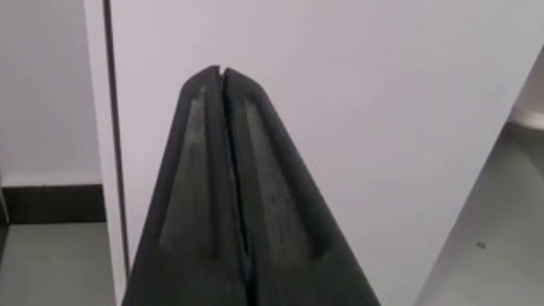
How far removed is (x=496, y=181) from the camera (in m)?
0.678

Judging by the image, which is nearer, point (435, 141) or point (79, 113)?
point (435, 141)

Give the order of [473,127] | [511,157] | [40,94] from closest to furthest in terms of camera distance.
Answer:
[473,127] → [40,94] → [511,157]

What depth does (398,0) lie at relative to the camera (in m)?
0.288

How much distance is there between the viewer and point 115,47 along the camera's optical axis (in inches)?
10.79

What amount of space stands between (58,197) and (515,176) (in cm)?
54.0

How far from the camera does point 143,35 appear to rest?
0.893ft

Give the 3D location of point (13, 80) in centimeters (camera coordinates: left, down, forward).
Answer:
(27.7, -7.6, 56.8)

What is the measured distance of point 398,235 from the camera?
0.426 m

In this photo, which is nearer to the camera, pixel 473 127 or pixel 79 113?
pixel 473 127

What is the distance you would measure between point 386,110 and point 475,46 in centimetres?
5.7

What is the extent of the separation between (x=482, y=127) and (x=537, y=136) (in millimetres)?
377

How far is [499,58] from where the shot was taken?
32.7 centimetres

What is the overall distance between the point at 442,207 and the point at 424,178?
0.037 meters

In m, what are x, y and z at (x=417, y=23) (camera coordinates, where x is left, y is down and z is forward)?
(-0.073, -0.067, 0.300)

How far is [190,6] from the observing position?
0.873 ft

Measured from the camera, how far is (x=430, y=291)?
572 millimetres

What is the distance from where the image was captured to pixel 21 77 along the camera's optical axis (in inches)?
22.32

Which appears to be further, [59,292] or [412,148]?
[59,292]

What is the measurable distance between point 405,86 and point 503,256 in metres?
0.347

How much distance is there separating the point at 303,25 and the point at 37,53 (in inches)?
14.57

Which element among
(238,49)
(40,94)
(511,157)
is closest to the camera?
(238,49)

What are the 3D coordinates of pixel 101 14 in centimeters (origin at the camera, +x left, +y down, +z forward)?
(8.2, -6.7, 26.1)
